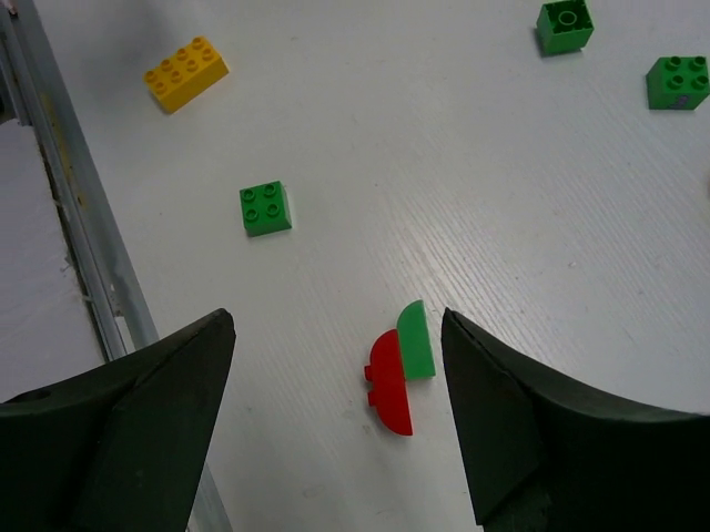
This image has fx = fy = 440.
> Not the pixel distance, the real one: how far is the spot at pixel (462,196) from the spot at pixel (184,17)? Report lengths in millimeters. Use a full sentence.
A straight line from the spot at pixel (462,196) to the spot at pixel (184,17) would be 312 millimeters long.
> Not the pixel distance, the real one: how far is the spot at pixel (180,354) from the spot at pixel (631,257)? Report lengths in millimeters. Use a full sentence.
A straight line from the spot at pixel (180,354) to the spot at pixel (631,257) would be 305 millimeters long.
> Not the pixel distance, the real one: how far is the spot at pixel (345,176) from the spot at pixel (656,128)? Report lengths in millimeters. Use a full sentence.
A straight line from the spot at pixel (345,176) to the spot at pixel (656,128) would be 237 millimeters long.
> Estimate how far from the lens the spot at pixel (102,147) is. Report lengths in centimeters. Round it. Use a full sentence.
The distance between the lens and the spot at pixel (102,147) is 37 centimeters.
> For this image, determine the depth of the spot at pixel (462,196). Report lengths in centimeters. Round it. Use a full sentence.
The spot at pixel (462,196) sits 32 centimeters from the camera.
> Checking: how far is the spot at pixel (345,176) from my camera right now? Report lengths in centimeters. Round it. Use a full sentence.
The spot at pixel (345,176) has a depth from the camera of 34 centimeters.
